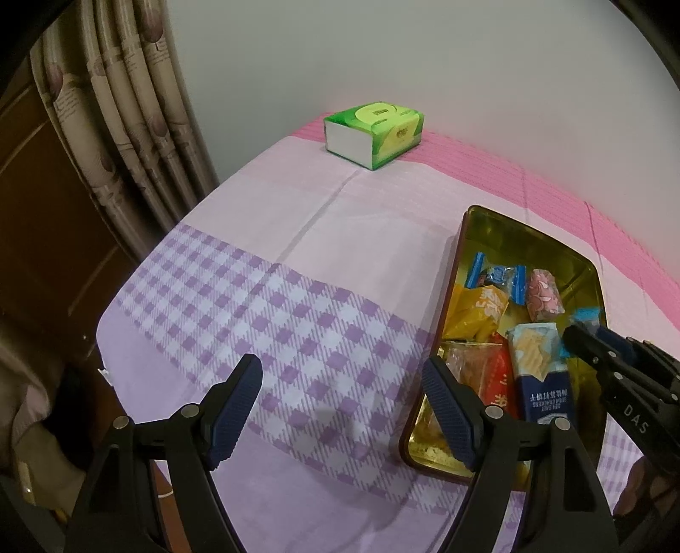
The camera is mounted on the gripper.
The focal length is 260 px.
The surface at (x=331, y=95) is at a depth of 44.2 centimeters.
Along the camera's viewing axis, the surface at (x=486, y=396) is 16.2 centimeters out.
The distance between the camera and the surface at (x=422, y=194) comes out to 30.4 centimeters.
The direct distance between the surface at (x=501, y=148) and the surface at (x=331, y=95) works out to 35.5 centimeters.
Out of the surface at (x=501, y=148) and the surface at (x=338, y=342), the one further from the camera is the surface at (x=501, y=148).
The distance of the surface at (x=338, y=342) from the surface at (x=422, y=194) is about 21.6 centimeters.
